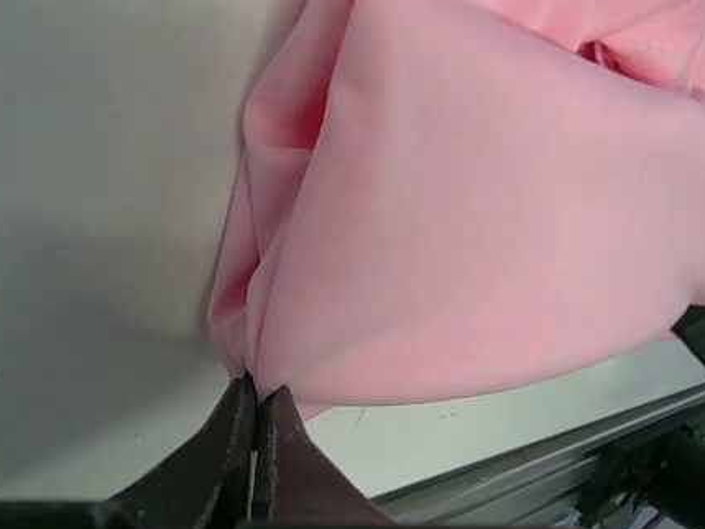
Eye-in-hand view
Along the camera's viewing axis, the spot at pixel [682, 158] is 0.232 m out.
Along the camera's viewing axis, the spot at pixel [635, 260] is 0.247 m out.
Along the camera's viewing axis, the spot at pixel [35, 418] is 0.138 m out.
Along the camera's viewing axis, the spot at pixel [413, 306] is 0.168 m out.
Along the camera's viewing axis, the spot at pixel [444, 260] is 0.171 m out.
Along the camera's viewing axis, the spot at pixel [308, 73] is 0.143 m out.
